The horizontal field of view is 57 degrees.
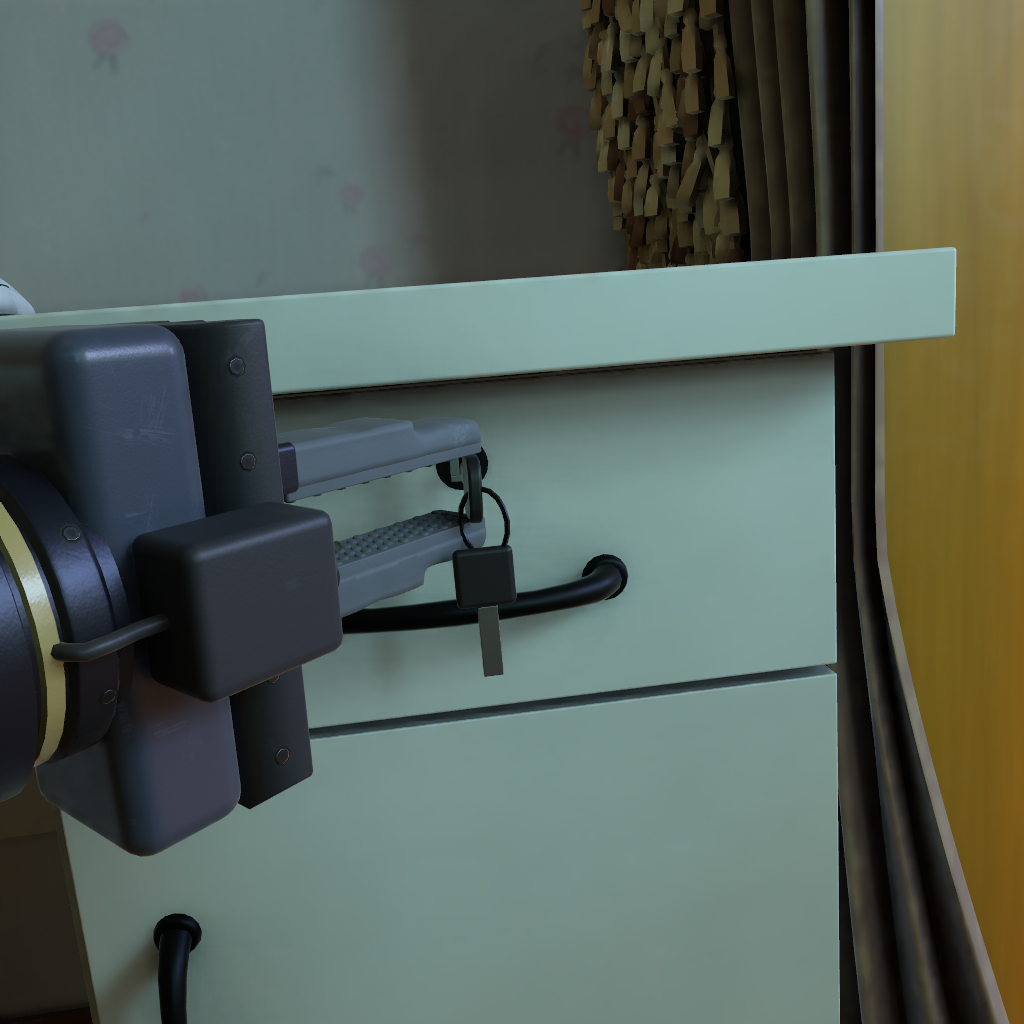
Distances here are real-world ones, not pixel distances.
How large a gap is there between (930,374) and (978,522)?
0.287 ft

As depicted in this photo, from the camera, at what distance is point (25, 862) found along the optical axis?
929mm

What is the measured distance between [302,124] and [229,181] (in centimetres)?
8.3

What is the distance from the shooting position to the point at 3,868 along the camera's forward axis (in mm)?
928

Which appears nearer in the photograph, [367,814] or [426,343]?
[426,343]

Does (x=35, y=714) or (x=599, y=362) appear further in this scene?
(x=599, y=362)

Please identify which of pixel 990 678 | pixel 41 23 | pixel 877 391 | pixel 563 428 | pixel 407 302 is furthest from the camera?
pixel 41 23

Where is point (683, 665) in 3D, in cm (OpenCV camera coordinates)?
(6.7, 6.0, 36.2)

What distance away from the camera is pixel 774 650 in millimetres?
366

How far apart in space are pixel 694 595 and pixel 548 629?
5.8 cm

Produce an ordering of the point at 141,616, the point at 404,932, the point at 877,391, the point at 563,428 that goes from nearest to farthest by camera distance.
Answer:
the point at 141,616 < the point at 563,428 < the point at 404,932 < the point at 877,391

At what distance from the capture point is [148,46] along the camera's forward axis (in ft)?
2.652

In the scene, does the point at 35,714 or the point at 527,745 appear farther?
the point at 527,745

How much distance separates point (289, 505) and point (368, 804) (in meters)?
0.191

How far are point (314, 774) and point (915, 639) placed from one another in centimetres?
34.2

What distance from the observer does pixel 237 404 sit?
201 millimetres

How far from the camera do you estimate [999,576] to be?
51.6 centimetres

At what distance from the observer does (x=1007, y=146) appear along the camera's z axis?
1.547 ft

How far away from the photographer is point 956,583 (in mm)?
514

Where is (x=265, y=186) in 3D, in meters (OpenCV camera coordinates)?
(-0.222, -0.294, 0.841)

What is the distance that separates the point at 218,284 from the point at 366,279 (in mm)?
134

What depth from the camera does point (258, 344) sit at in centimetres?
20.3

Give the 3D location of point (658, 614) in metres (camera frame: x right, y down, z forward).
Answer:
(0.056, 0.039, 0.357)
